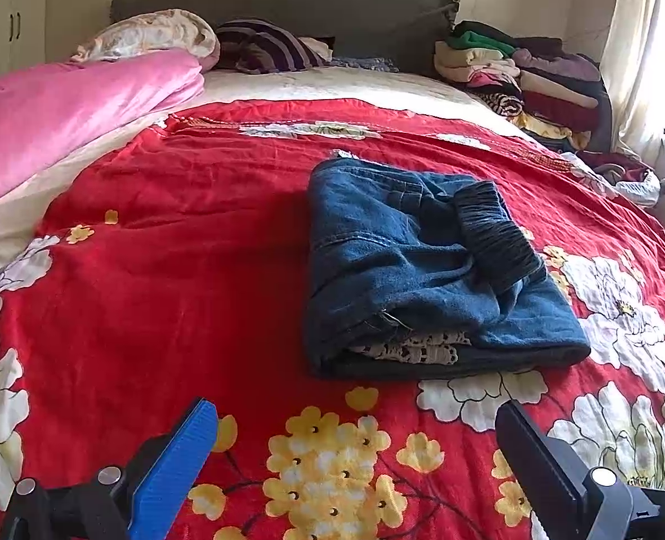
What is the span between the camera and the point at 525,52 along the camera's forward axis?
1381mm

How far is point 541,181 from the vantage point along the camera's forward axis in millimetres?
446

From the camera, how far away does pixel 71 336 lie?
0.539 ft

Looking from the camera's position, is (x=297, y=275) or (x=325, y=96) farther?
(x=325, y=96)

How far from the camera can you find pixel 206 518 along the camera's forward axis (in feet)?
0.368

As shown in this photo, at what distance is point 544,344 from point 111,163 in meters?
0.450

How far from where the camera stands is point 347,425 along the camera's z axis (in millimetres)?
151

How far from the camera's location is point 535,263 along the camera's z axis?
0.168m

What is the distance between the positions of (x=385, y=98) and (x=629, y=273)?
78.6 cm

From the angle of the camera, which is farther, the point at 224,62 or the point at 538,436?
the point at 224,62

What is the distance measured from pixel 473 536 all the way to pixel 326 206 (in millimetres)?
194

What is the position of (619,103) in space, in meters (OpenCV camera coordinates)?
(1.467, -0.945, 1.193)

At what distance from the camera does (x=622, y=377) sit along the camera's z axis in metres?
0.177

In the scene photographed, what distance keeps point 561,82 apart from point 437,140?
62.14 inches

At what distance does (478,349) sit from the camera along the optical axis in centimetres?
17.4

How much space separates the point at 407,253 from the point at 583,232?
33.9 centimetres

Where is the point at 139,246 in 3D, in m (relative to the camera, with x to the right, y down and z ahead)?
(-0.151, -0.021, 0.241)

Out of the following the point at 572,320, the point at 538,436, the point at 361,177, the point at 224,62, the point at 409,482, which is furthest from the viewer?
the point at 224,62

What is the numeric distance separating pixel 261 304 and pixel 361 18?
208.7 centimetres

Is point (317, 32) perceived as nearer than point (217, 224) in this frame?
No

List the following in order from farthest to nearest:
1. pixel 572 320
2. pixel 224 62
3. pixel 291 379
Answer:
pixel 224 62 > pixel 572 320 > pixel 291 379

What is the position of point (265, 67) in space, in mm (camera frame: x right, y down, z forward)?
(-293, -859, 1270)

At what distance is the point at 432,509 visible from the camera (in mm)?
123
